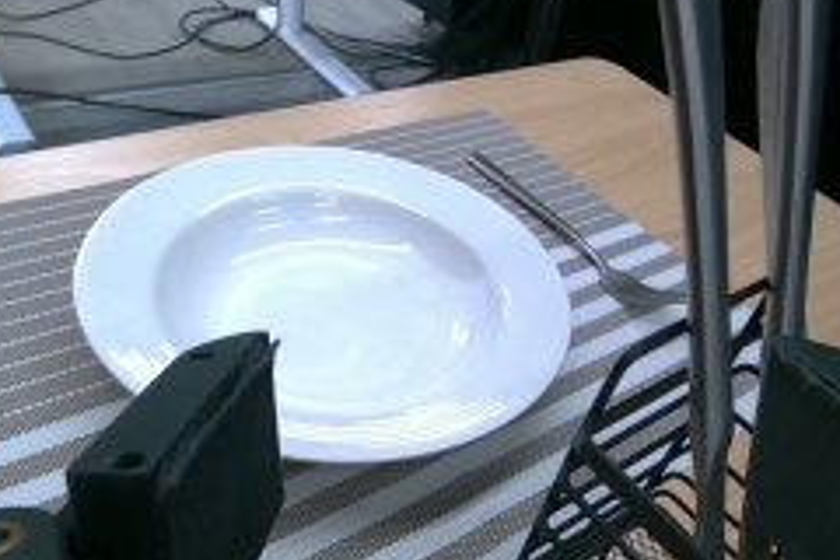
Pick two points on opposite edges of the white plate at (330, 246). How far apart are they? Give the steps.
Physical size ≈ 20.4 cm
Edges: (75, 304), (568, 304)
Apparent size = 568 - 75 = 493 px
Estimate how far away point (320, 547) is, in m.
0.28
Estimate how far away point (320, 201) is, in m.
0.39
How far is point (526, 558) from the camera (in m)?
0.23
